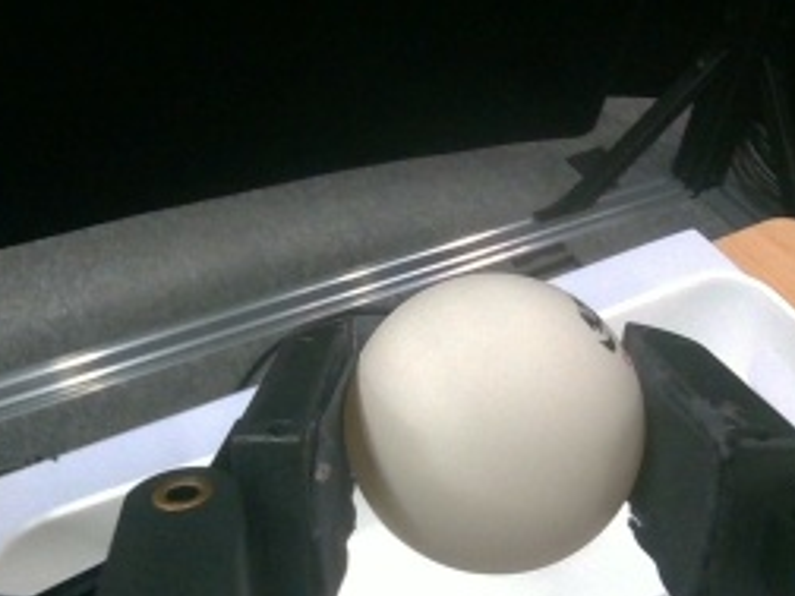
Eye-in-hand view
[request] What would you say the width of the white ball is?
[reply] ~0.038 metres
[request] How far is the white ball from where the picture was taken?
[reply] ~0.082 metres
